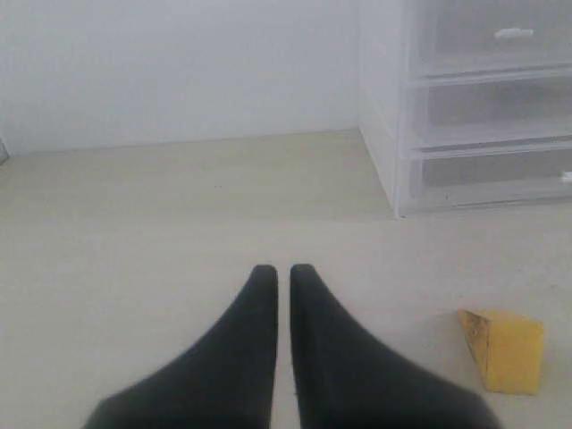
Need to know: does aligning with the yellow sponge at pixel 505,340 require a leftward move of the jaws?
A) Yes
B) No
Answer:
B
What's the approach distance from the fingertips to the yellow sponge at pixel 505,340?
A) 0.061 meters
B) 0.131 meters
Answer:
B
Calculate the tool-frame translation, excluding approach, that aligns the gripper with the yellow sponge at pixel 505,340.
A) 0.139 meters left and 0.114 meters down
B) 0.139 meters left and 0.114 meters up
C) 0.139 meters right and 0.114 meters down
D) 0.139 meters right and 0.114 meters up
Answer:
C
